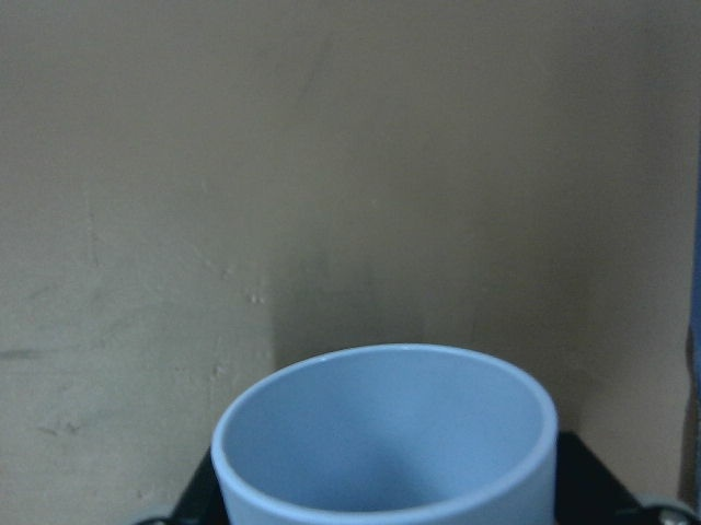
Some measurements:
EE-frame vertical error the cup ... 6 millimeters up.
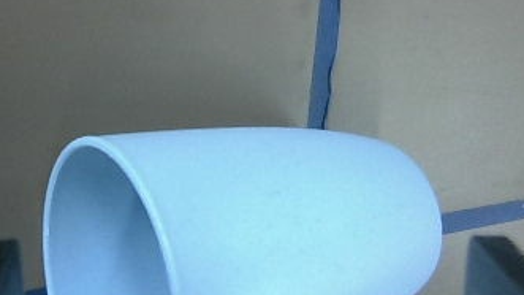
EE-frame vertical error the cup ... 5 millimeters down.
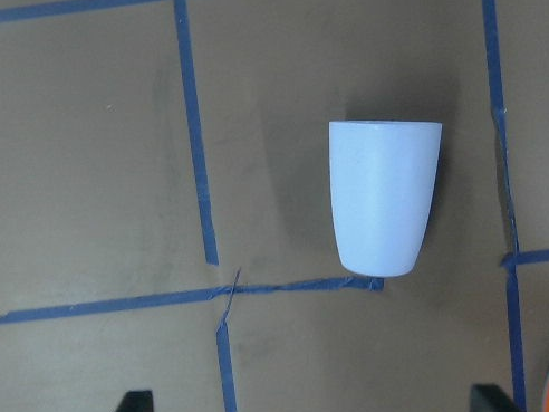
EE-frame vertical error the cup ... 72 millimeters up.
